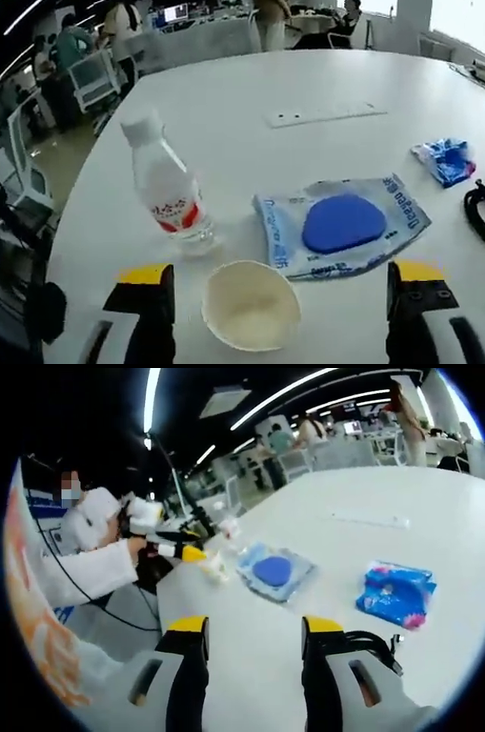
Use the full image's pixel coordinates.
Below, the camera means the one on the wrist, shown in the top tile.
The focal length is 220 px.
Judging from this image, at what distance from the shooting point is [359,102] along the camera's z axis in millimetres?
466

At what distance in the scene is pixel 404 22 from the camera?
1734mm

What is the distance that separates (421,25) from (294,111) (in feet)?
9.261

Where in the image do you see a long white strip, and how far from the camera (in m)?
(322, 115), 0.437 m

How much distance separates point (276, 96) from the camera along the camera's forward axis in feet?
1.710

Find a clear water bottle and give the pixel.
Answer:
(170, 194)

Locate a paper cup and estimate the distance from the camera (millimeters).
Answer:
(250, 305), 181 millimeters

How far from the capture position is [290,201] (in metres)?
0.282

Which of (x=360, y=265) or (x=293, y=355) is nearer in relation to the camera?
(x=293, y=355)

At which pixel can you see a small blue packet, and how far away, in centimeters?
(446, 158), 27.6 centimeters

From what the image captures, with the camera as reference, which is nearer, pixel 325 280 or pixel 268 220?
pixel 325 280

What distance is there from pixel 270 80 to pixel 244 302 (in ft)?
1.931

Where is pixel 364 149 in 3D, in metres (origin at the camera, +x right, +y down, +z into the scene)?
(0.214, -0.055, 0.346)

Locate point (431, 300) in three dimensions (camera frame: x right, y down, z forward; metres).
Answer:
(0.071, 0.050, 0.054)

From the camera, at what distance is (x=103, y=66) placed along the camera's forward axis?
1.738m

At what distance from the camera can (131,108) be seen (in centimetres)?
61.2

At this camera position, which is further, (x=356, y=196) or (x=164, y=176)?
(x=356, y=196)

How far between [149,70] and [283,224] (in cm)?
232.4

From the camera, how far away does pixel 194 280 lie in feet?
0.779

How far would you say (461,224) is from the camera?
0.205 m

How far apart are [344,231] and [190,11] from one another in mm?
3543

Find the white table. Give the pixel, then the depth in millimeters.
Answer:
(285,76), 614 millimeters

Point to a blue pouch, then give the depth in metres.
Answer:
(343,223), 0.248 metres
